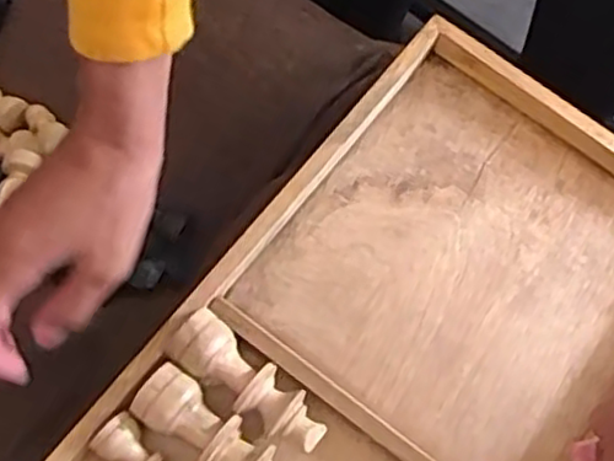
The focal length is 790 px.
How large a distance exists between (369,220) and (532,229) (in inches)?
4.23

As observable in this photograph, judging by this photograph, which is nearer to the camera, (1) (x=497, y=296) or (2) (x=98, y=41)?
(2) (x=98, y=41)

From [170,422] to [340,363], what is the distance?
10.8cm

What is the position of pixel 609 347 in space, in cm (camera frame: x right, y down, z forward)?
(19.0, 7.3, 49.2)

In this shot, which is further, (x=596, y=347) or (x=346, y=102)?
(x=346, y=102)

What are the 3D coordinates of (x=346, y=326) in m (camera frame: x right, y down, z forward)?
(0.025, 0.059, 0.487)

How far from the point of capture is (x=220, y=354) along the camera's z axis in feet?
1.476

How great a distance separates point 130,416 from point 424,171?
9.50 inches

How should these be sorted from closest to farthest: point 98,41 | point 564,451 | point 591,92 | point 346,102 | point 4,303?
point 98,41, point 4,303, point 564,451, point 346,102, point 591,92

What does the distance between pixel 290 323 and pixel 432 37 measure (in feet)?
0.720

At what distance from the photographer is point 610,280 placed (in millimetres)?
508

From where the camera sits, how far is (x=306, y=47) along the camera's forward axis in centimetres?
61.0

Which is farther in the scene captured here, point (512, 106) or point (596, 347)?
point (512, 106)

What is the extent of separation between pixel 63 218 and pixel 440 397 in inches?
9.48

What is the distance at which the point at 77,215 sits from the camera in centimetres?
39.7

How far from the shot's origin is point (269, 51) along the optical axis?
0.603 m

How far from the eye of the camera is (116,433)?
438 millimetres

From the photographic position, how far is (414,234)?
0.512 meters

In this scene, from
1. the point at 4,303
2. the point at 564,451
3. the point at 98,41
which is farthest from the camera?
the point at 564,451

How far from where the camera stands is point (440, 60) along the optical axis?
1.814ft

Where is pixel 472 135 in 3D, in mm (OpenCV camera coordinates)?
(112, -64, 538)

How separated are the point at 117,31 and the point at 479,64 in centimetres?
27.8

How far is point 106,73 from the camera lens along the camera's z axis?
37.5cm
